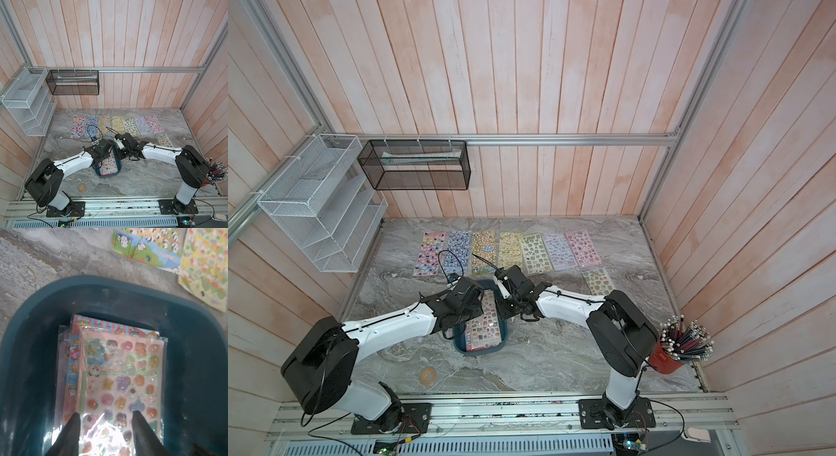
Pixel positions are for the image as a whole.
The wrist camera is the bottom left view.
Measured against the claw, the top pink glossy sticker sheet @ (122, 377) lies right.
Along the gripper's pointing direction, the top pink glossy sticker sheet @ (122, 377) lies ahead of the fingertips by 3 centimetres.
